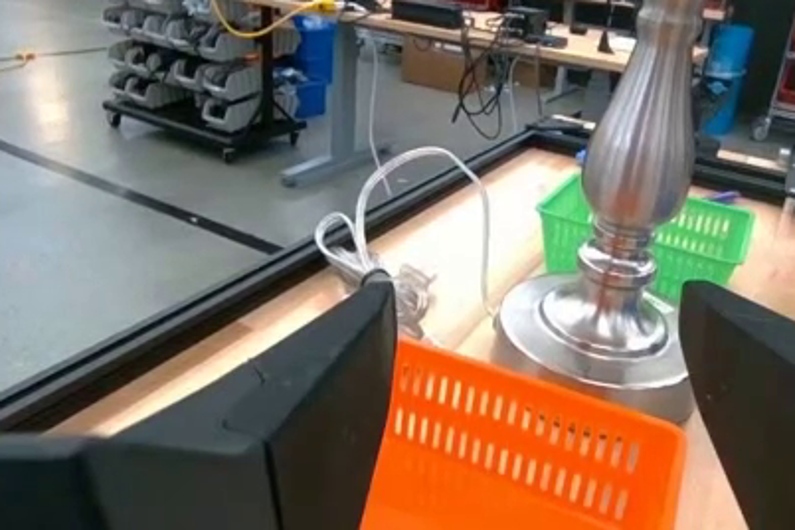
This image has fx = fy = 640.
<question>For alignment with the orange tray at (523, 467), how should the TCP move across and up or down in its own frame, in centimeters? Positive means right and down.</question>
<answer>(0.7, 16.1)</answer>
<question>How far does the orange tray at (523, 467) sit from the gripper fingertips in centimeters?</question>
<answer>21.4</answer>
